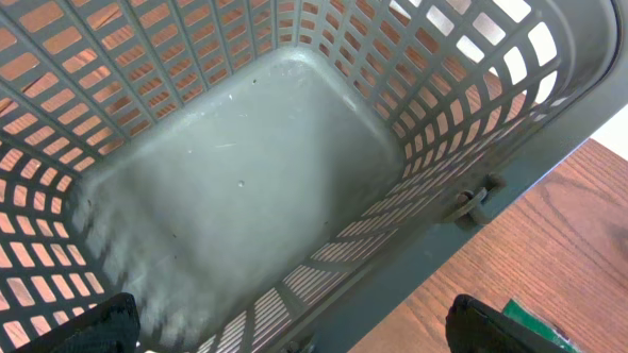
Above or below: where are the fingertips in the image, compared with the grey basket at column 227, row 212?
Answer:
Below.
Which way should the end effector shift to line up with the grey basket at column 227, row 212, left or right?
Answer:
Left.
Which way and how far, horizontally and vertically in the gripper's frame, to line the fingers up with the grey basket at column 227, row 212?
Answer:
2.8 inches to the left, 4.7 inches down.
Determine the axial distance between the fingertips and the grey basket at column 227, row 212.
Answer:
Around 10.7 inches.
